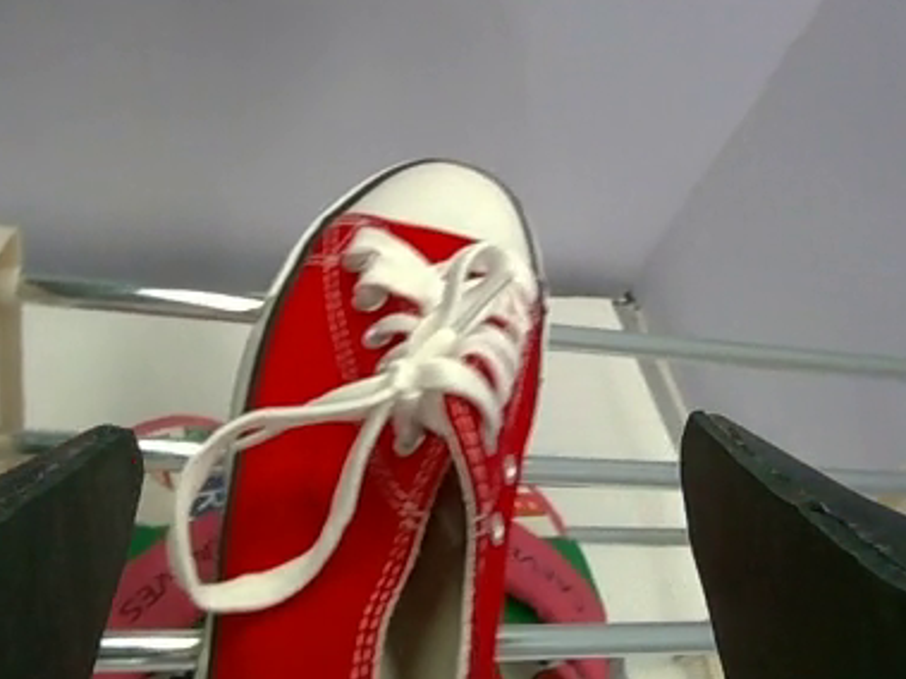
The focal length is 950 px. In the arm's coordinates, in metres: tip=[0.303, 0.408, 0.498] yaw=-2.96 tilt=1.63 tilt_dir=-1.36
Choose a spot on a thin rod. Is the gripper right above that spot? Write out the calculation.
Thin rod: at (158, 651)
Where the gripper would land: (296, 644)
Error right in the picture ≈ -0.024 m
Error up in the picture ≈ 0.035 m
Picture right, in the arm's axes = (cos(yaw), sin(yaw)) = (cos(-2.96), sin(-2.96)) = (-0.984, -0.181)
Picture up, in the arm's axes = (-sin(yaw), cos(yaw)) = (0.181, -0.984)
Move = error right * picture right + error up * picture up = -0.024 * (-0.984, -0.181) + 0.035 * (0.181, -0.984) = (0.030, -0.030) m
Target = tip + move = (0.303, 0.408) + (0.030, -0.030) = (0.333, 0.378) m
Length of the move = sqrt(0.030^2 + (-0.030)^2) = 0.042 m
Lined up (within 0.02 m)? 0.042 >= 0.02, so no
